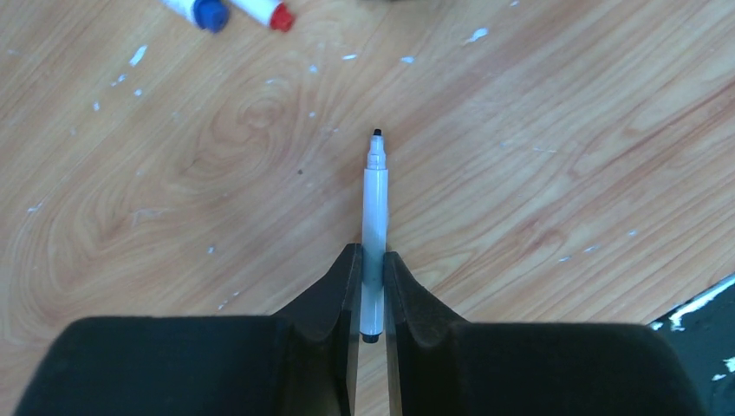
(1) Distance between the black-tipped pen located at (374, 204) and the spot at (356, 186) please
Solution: 0.012 meters.
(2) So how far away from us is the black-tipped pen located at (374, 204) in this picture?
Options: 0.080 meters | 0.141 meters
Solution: 0.141 meters
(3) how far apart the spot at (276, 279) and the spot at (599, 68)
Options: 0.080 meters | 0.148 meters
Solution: 0.148 meters
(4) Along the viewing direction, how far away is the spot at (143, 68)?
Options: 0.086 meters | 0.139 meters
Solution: 0.139 meters
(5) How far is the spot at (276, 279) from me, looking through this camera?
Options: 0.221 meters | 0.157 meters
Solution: 0.157 meters
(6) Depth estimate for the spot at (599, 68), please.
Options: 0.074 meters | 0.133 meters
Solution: 0.133 meters
